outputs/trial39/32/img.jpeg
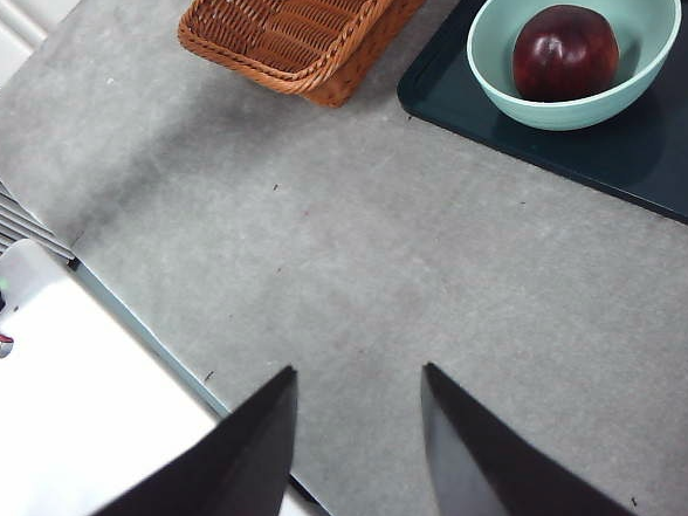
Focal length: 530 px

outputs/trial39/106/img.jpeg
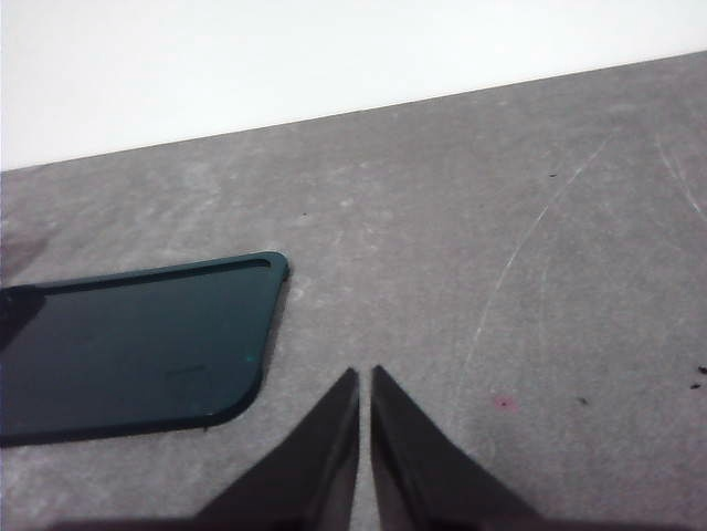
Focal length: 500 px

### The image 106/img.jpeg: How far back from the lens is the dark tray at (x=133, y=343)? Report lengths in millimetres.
339

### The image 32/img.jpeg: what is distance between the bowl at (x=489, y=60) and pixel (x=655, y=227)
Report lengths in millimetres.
150

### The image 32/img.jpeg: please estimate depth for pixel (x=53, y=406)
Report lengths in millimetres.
430

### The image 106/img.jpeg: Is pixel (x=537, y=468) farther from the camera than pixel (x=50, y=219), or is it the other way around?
pixel (x=50, y=219)

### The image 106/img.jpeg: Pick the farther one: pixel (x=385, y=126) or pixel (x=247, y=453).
pixel (x=385, y=126)

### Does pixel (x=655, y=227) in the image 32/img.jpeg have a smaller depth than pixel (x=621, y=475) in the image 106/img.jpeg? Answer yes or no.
No.

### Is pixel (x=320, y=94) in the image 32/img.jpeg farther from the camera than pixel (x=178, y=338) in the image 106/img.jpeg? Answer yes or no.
Yes.

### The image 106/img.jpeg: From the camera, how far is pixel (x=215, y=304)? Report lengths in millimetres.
360

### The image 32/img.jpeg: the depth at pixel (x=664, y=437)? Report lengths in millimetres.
261

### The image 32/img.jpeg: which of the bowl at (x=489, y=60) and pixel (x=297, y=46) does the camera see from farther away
pixel (x=297, y=46)

